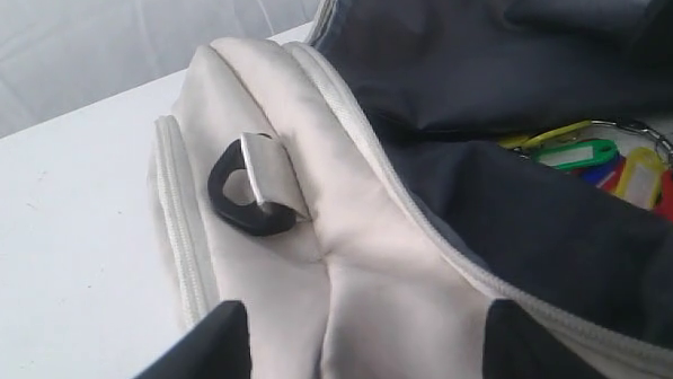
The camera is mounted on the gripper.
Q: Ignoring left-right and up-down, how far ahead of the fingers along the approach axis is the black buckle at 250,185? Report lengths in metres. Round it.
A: 0.09 metres
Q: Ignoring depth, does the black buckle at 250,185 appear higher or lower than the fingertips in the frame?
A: higher
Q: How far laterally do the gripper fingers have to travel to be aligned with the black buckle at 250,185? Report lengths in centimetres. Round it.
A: 4 centimetres to the left
